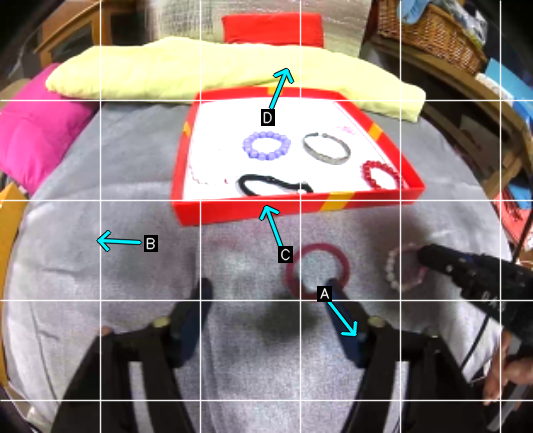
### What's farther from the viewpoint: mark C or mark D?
mark D

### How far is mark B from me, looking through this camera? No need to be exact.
15 cm

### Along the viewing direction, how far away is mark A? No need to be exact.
7 cm

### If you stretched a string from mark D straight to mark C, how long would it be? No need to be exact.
32 cm

